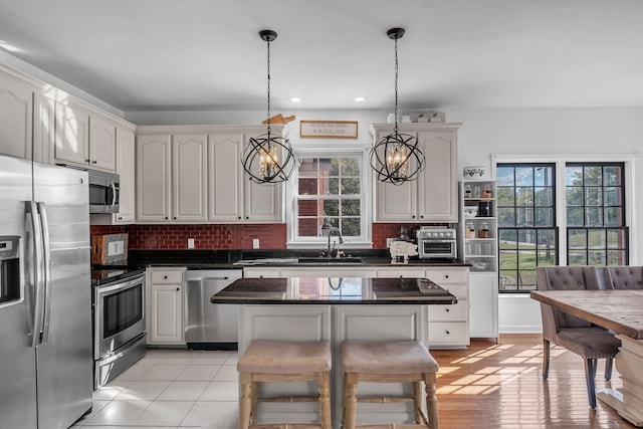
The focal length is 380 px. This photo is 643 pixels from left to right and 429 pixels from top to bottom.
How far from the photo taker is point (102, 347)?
3135mm

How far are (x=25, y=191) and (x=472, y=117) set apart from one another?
4471 mm

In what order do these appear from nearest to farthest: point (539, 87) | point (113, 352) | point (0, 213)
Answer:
point (0, 213) < point (113, 352) < point (539, 87)

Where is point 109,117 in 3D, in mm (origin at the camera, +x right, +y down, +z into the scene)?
(-2115, -970, 3744)

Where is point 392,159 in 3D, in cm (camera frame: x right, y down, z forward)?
(48, -38, 256)

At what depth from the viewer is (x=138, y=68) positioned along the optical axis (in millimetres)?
3355

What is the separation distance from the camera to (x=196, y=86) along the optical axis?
3801 millimetres

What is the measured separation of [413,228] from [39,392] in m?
3.74

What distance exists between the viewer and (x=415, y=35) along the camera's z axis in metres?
2.77

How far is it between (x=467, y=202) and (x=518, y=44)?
188 cm

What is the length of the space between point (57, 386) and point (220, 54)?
262 cm

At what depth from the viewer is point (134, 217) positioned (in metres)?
4.24

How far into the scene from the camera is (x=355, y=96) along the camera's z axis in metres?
4.15

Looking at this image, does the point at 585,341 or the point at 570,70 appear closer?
the point at 585,341

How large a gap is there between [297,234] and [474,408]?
2.67 metres

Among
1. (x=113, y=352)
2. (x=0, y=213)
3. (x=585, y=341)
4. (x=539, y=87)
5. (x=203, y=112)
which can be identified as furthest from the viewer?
(x=203, y=112)

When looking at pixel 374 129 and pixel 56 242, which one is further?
pixel 374 129

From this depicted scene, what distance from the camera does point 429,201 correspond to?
13.9ft

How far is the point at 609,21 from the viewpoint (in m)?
2.59

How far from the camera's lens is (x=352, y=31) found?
107 inches

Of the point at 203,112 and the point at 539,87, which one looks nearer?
the point at 539,87

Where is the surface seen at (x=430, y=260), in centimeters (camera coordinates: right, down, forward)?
(121, 51, 418)

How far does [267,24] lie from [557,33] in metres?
2.10
